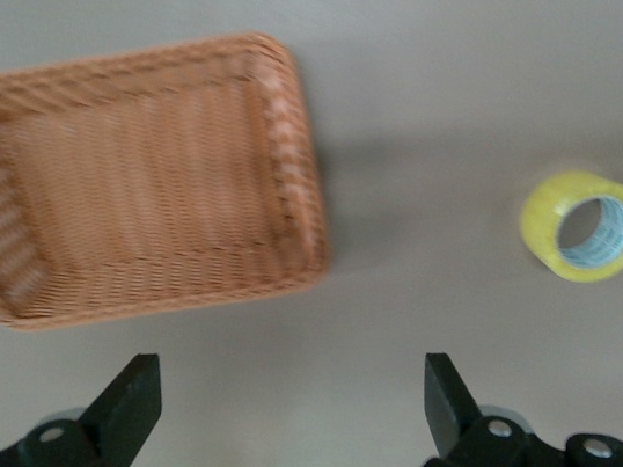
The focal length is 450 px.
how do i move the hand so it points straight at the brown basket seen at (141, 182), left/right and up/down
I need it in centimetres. 17.8 centimeters to the left and 4.7 centimeters up
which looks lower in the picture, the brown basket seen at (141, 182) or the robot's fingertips the robot's fingertips
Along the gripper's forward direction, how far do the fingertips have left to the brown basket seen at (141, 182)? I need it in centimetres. 30.6 centimeters
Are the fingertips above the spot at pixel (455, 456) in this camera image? yes
